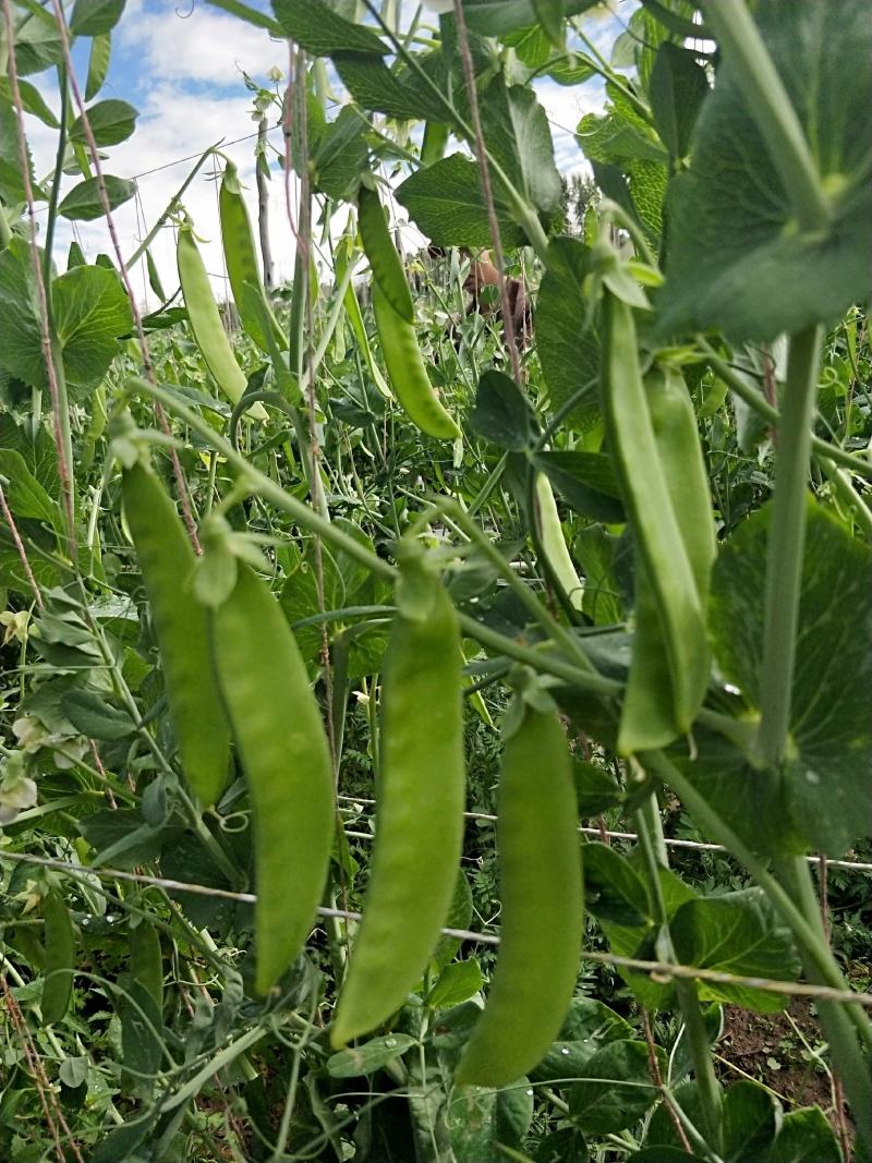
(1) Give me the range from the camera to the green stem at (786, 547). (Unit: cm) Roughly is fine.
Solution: 24 centimeters
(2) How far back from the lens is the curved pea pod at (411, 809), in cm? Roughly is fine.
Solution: 25 centimeters
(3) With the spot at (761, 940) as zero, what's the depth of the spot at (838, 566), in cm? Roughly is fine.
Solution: -6 centimeters
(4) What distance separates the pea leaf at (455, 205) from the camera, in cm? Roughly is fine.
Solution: 36 centimeters
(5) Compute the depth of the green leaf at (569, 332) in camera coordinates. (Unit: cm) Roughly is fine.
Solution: 32 centimeters
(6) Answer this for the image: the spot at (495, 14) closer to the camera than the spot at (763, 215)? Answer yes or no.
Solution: No
